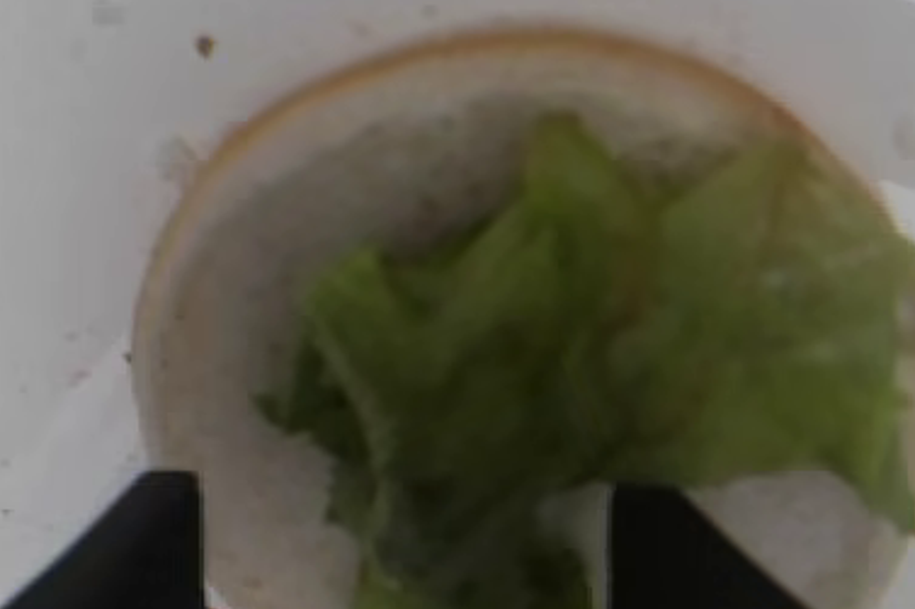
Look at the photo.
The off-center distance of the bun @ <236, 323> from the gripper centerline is 2 cm to the left.
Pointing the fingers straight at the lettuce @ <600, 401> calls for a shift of 2 cm to the right and 2 cm up.
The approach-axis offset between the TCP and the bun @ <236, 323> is 3 cm.
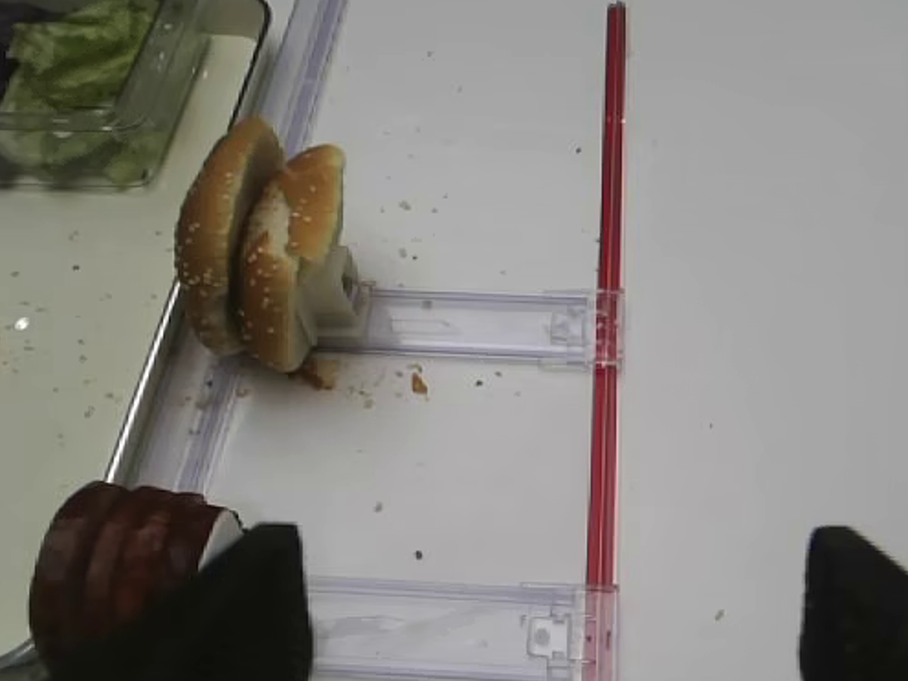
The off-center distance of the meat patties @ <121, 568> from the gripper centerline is 13 cm to the left.
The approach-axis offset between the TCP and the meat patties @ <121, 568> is 13 cm.
